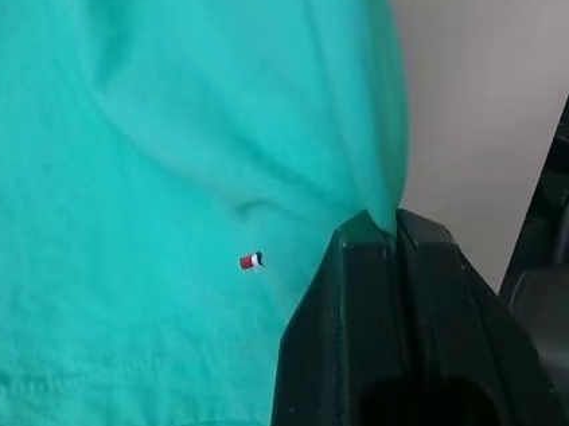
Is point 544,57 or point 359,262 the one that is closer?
point 359,262

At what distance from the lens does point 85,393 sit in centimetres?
16.6

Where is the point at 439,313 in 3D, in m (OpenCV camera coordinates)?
(0.019, 0.013, 0.065)

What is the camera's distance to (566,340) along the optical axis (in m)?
0.362

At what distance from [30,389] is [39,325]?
0.062 feet

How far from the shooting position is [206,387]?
161mm

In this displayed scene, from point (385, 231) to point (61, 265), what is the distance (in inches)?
4.75

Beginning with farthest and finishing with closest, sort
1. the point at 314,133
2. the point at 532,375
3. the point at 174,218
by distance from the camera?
the point at 174,218
the point at 314,133
the point at 532,375

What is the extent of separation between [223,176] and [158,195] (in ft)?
0.095

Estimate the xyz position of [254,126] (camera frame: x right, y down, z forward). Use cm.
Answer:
(-0.7, -2.1, 13.1)

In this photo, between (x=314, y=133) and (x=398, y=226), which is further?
(x=314, y=133)

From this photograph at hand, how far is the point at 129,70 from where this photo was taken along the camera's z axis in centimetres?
15.8

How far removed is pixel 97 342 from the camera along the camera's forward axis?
0.168 m

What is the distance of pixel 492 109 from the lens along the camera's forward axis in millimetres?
181

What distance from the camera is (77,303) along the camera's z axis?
6.67 inches

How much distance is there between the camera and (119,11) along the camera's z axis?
0.161 metres

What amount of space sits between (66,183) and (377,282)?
0.416 ft

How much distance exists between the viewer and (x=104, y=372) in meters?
0.167

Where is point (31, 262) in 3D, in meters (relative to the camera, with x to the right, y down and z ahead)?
(-0.078, 0.015, 0.170)

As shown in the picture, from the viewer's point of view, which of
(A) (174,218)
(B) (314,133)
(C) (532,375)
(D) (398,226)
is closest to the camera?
(C) (532,375)

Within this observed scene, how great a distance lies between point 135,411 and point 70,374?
23mm

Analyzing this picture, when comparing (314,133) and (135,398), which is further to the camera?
(135,398)

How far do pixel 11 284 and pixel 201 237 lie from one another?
0.065 m
